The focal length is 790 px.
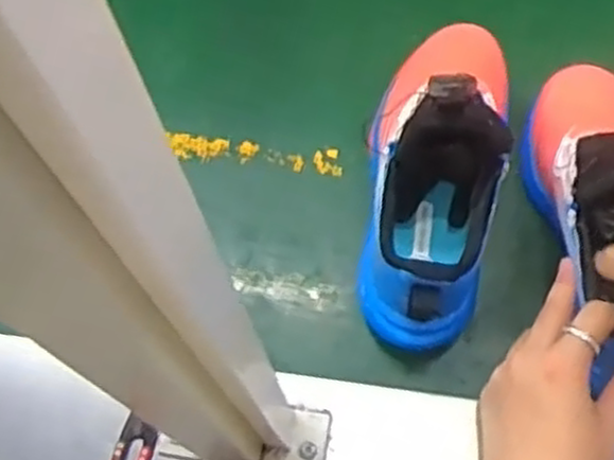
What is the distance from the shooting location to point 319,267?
557 millimetres

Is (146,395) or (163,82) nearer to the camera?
(146,395)

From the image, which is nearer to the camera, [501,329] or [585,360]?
[585,360]

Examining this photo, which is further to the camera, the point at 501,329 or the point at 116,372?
the point at 501,329

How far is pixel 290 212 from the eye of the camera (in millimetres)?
579

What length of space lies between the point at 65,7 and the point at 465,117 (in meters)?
0.344

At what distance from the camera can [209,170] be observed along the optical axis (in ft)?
1.968

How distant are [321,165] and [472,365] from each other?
0.182 metres

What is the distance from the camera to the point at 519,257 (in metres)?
0.547

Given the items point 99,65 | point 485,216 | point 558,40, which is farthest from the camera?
point 558,40

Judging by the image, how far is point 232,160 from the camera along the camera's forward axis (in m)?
0.601

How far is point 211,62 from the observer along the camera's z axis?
0.632m

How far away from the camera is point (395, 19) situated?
25.48 inches

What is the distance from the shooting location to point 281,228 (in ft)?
1.885

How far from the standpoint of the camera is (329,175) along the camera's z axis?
0.592 m

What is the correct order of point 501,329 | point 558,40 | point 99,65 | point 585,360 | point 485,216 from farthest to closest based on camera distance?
1. point 558,40
2. point 501,329
3. point 485,216
4. point 585,360
5. point 99,65

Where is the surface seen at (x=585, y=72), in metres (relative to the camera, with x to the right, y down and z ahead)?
(0.188, -0.106, 0.548)

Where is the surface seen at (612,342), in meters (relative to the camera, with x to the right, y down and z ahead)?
(0.166, 0.062, 0.432)

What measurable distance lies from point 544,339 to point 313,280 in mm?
173

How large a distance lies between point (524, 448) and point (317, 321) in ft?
0.584

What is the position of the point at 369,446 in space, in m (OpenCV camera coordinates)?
(0.039, 0.137, 0.495)

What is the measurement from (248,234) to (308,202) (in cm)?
5.0

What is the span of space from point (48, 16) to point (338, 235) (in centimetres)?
44.5
